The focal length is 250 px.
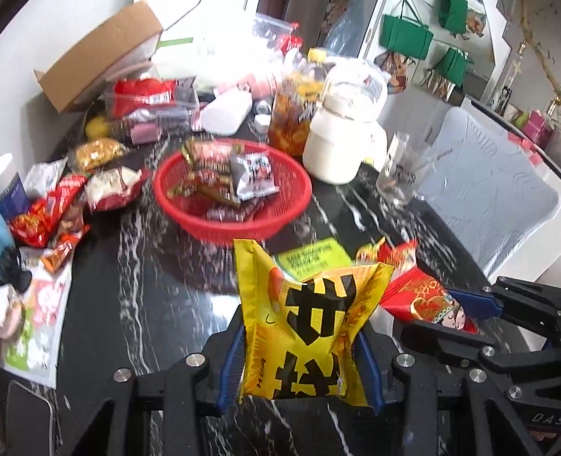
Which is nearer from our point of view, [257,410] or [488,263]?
[257,410]

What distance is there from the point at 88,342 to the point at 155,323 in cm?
7.4

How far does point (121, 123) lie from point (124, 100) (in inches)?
1.80

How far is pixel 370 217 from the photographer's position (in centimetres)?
37.0

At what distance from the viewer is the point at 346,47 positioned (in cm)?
171.7

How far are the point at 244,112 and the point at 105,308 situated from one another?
44.6 cm

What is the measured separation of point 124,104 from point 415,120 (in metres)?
2.251

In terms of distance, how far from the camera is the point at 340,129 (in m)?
0.339

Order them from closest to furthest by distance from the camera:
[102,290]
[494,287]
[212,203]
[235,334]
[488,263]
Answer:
1. [235,334]
2. [494,287]
3. [102,290]
4. [212,203]
5. [488,263]

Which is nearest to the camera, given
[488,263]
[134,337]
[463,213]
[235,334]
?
[235,334]

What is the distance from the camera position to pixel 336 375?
9.3 cm

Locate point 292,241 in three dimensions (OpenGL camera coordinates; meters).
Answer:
(0.014, -0.016, -0.305)

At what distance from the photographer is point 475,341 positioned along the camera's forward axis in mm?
86

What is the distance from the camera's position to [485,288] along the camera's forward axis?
0.419 ft

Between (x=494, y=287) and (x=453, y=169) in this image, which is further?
(x=453, y=169)

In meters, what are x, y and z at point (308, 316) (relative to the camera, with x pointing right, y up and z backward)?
(0.010, -0.033, -0.091)

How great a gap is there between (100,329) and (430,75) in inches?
109.32

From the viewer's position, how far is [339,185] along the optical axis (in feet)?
1.371

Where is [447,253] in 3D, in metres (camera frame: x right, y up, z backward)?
(0.271, -0.038, -0.349)

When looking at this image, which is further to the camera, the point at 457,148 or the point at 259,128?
the point at 457,148

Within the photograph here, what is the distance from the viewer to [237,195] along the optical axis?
11.23 inches

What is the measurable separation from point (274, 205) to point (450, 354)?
0.272m

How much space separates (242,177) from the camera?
288 mm
